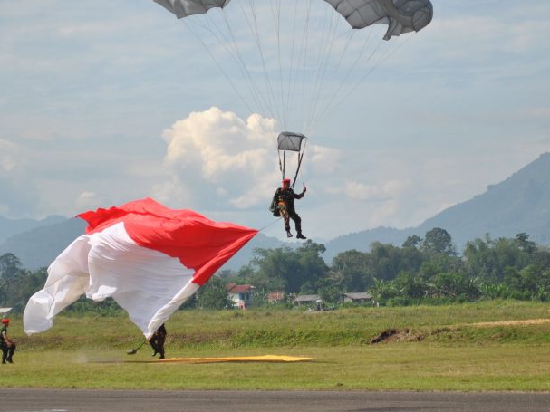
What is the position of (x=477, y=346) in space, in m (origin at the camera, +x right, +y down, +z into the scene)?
(8.20, 5.67, 40.71)

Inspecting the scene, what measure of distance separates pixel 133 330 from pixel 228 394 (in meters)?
33.9

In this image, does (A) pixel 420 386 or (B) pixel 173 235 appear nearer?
(A) pixel 420 386

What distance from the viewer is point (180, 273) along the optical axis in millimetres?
31463

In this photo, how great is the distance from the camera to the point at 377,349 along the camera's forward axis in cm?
4088

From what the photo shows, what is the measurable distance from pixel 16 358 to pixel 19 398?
79.3 ft

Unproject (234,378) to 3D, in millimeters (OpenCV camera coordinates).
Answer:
(-950, 4037, 23654)

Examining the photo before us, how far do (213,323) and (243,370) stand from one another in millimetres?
30763

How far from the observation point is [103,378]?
82.8 feet

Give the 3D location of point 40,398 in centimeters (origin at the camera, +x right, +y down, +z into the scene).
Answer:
(-443, 365, 1925)

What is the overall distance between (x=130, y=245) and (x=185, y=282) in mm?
2145

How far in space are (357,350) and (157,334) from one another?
9.26 m

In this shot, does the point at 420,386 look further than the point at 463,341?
No

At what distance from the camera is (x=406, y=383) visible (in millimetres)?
20651

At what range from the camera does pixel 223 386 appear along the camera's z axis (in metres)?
21.1

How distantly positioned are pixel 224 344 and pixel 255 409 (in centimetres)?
3156

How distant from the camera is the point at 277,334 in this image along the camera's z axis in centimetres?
4802

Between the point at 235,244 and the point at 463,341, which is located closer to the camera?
the point at 235,244

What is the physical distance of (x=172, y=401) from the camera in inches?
691

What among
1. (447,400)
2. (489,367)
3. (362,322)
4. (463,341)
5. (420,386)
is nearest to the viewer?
(447,400)

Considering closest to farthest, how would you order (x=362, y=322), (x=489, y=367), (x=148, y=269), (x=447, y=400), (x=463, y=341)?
(x=447, y=400) → (x=489, y=367) → (x=148, y=269) → (x=463, y=341) → (x=362, y=322)

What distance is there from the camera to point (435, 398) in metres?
16.6

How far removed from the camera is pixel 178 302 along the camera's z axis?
3085cm
